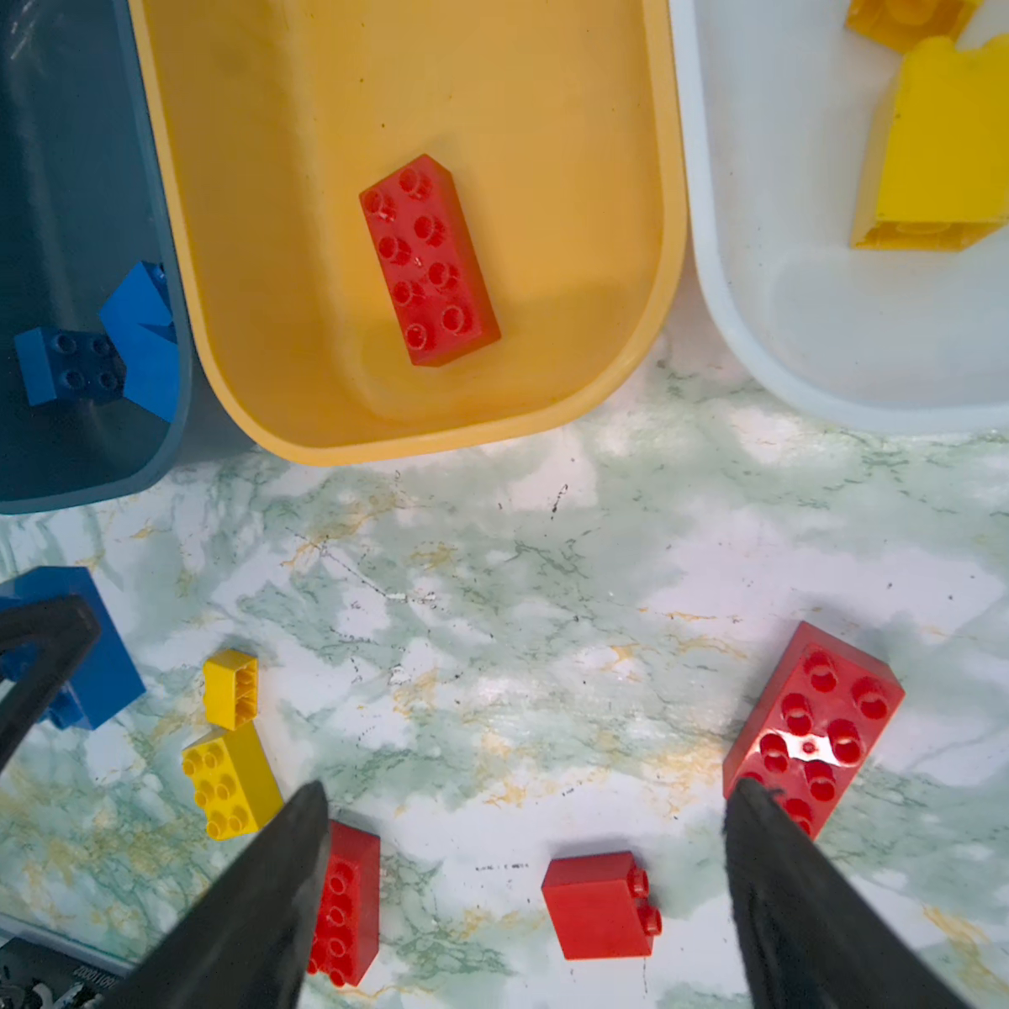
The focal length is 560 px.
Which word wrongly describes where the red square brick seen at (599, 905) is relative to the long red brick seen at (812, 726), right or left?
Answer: right
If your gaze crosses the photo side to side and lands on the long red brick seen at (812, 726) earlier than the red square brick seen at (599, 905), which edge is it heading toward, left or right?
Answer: left
